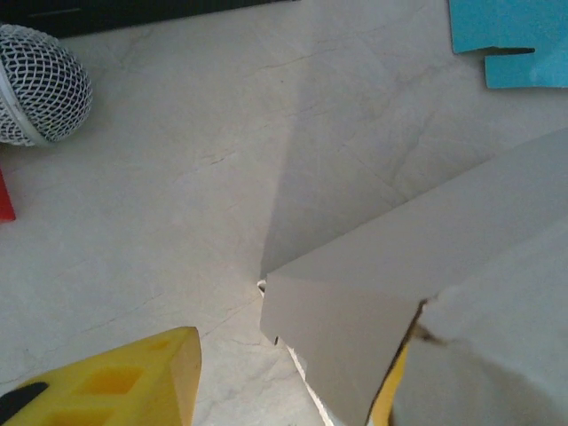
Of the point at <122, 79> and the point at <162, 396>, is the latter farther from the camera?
No.
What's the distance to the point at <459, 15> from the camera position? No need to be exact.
10 in.
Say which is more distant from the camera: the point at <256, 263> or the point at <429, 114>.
The point at <429, 114>.
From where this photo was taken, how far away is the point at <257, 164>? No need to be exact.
8 in.
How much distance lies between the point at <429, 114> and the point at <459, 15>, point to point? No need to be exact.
3 in.
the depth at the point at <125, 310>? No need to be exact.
7 in.
